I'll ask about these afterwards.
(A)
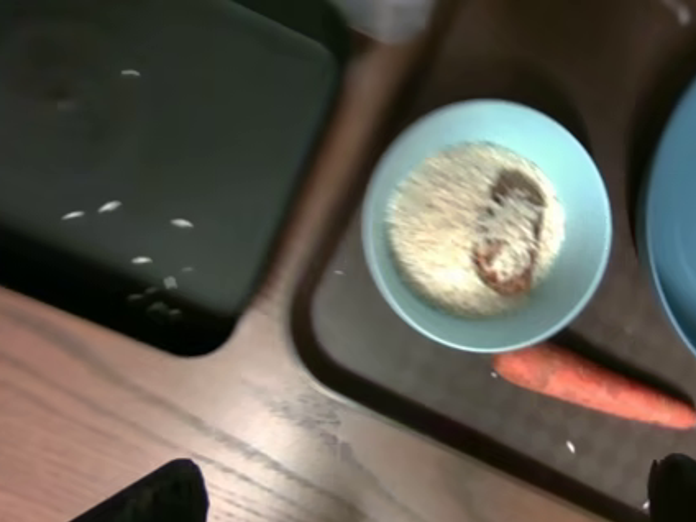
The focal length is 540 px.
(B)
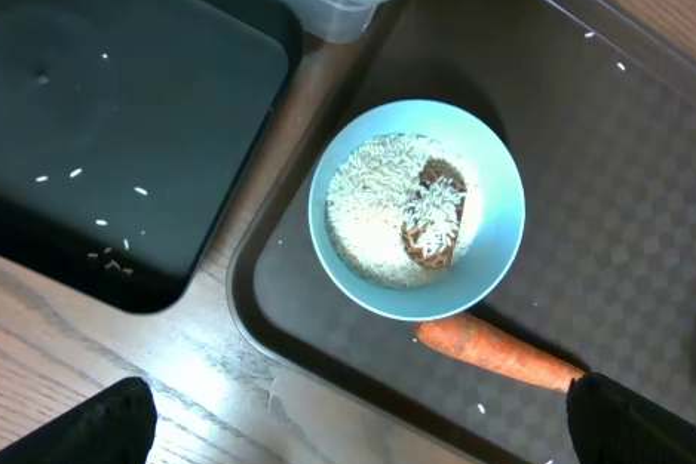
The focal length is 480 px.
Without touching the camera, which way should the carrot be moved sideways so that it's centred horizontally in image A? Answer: Left
